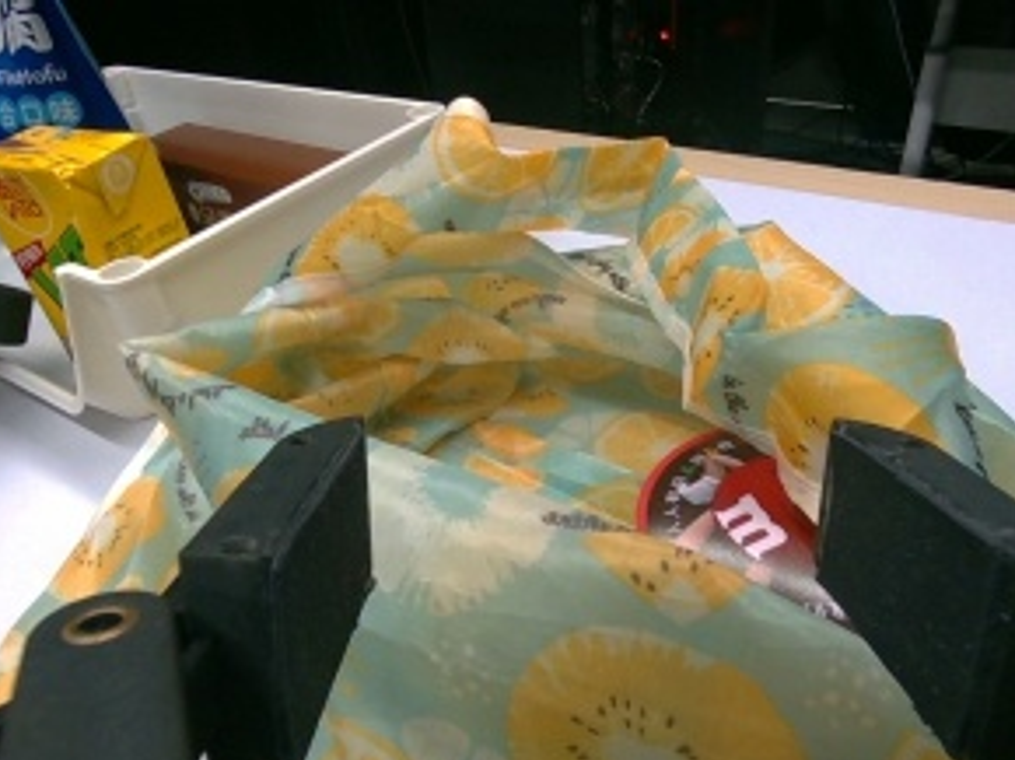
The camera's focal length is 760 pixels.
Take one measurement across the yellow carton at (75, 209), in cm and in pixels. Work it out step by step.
Actual size ≈ 7.4 cm
Edge pixels: (10, 249), (157, 161)
Size in the image = √((157 − 10)² + (249 − 161)²) = 171 px
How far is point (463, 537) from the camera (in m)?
0.136
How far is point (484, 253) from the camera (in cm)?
26.3
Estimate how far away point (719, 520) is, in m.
0.158
